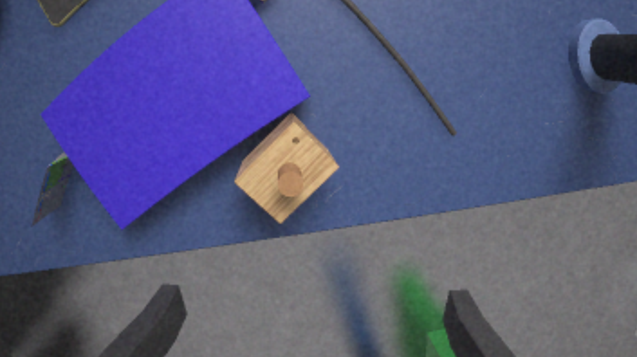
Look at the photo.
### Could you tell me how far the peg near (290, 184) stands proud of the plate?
1.1 in

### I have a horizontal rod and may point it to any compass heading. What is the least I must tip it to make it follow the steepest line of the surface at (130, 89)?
0°

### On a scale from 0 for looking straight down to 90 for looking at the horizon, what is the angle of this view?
16°

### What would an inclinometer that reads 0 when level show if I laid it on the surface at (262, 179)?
0°

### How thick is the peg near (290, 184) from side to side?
0.7 in

